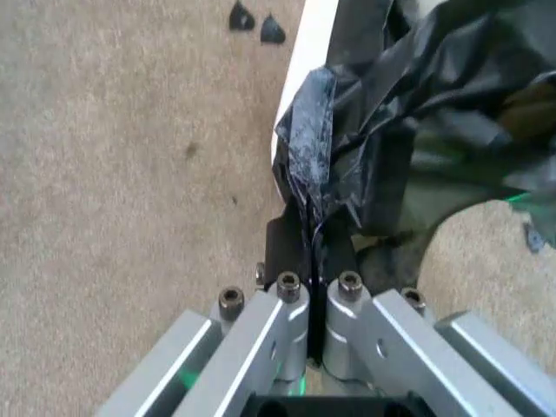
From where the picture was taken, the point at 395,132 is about 0.121 meters away.
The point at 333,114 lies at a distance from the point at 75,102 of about 0.389 meters.
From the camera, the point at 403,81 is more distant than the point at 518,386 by 0.053 meters.
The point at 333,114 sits 0.120 meters from the camera.
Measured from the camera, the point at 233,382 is 0.061 meters away.
